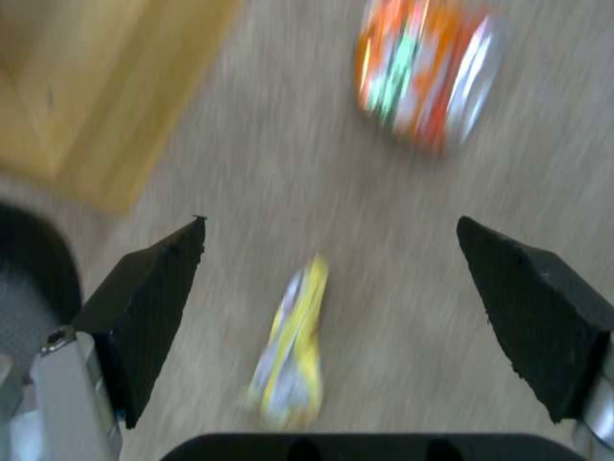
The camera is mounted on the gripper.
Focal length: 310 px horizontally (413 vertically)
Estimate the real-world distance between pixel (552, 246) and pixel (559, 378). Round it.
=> 21 cm.
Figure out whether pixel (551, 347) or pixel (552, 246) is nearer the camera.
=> Pixel (551, 347).
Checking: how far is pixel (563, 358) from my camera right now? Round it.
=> 7 cm.
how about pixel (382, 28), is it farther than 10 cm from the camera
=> Yes.
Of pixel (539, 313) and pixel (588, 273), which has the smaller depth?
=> Pixel (539, 313).
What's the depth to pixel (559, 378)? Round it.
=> 8 cm.
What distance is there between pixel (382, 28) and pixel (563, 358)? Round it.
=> 24 cm.
